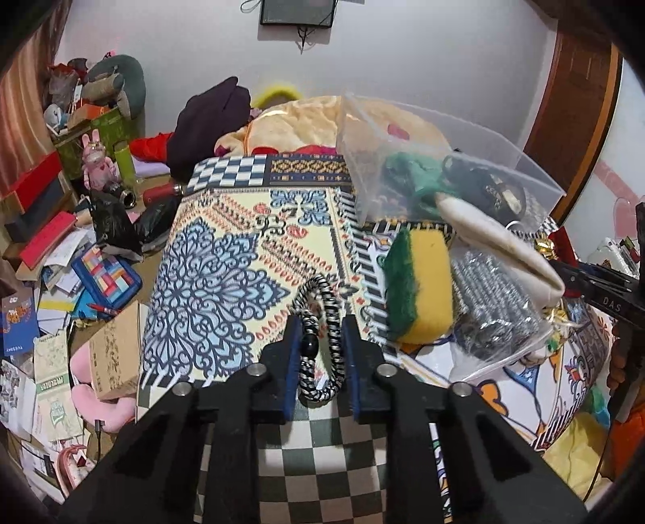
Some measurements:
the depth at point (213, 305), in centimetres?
14.1 cm
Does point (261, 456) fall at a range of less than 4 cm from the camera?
no
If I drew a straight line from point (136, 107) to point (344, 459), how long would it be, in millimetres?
1730 mm
